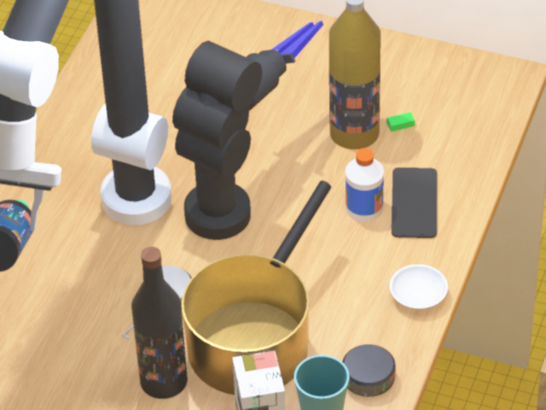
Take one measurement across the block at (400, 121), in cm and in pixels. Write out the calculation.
Actual size ≈ 4.7 cm
Endpoints: (387, 125), (413, 118)
Size in pixels = √((413 - 387)² + (125 - 118)²) = 27 px
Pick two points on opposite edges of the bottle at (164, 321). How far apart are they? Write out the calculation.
Actual size ≈ 7.6 cm
Endpoints: (133, 325), (182, 320)
Size in pixels = √((182 - 133)² + (325 - 320)²) = 49 px
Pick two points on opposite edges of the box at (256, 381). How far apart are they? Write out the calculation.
Actual size ≈ 7.4 cm
Endpoints: (234, 383), (281, 380)
Size in pixels = √((281 - 234)² + (383 - 380)²) = 47 px
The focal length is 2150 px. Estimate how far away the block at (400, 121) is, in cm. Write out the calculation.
Distance = focal length × actual size / size in pixels = 2150 × 4.7 / 27 = 374.3 cm
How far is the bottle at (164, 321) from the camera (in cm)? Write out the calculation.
Distance = focal length × actual size / size in pixels = 2150 × 7.6 / 49 = 333.5 cm
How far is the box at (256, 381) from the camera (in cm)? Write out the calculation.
Distance = focal length × actual size / size in pixels = 2150 × 7.4 / 47 = 338.5 cm
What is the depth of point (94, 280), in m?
3.570
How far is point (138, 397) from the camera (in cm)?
340.1
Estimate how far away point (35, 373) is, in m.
3.439
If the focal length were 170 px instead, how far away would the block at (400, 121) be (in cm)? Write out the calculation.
Distance = focal length × actual size / size in pixels = 170 × 4.7 / 27 = 29.6 cm
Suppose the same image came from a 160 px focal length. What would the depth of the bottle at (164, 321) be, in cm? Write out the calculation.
Distance = focal length × actual size / size in pixels = 160 × 7.6 / 49 = 24.8 cm
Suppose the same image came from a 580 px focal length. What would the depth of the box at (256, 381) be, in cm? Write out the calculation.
Distance = focal length × actual size / size in pixels = 580 × 7.4 / 47 = 91.3 cm
